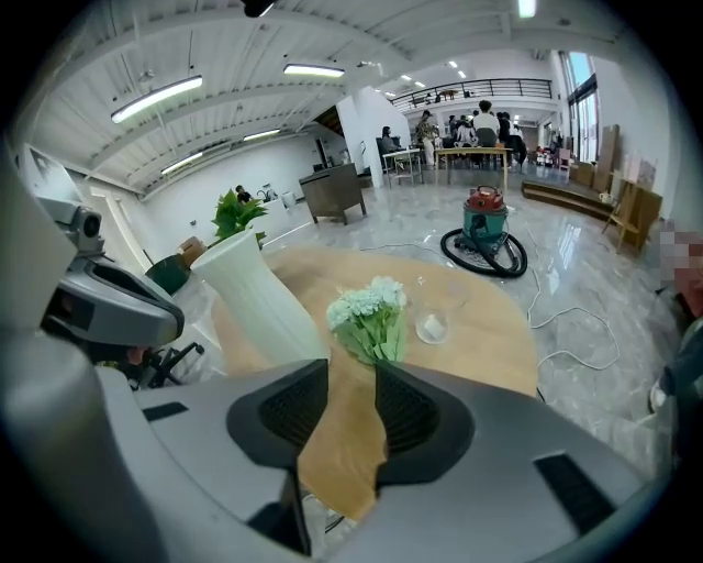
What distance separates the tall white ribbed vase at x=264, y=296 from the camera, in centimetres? 16.5 centimetres
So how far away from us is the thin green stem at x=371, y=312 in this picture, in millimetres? 229 millimetres
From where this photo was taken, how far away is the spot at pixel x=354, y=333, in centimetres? 23.6 centimetres
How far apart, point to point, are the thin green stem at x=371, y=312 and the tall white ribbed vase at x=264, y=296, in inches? 5.5 inches
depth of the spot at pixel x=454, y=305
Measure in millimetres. 289 millimetres
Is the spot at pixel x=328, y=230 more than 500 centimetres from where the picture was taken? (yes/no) no
